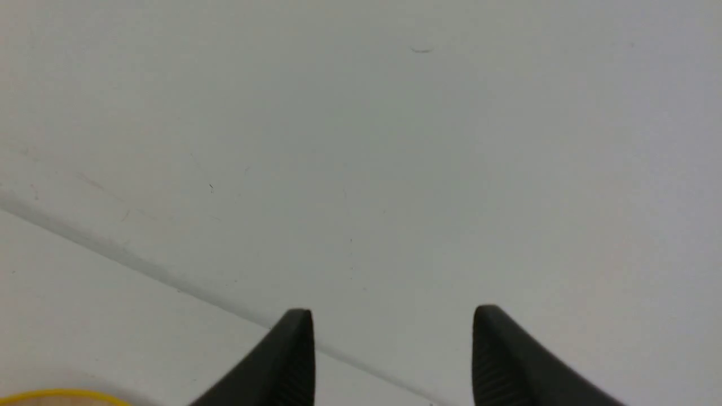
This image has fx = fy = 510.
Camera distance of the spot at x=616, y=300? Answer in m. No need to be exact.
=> 0.61 metres
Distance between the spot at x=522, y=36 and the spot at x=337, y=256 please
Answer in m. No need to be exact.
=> 0.35 metres
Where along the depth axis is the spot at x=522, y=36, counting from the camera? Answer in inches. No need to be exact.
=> 20 inches
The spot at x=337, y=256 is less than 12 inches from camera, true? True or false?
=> false
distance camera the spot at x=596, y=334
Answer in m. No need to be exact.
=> 0.63 metres
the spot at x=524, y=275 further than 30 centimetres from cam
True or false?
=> true
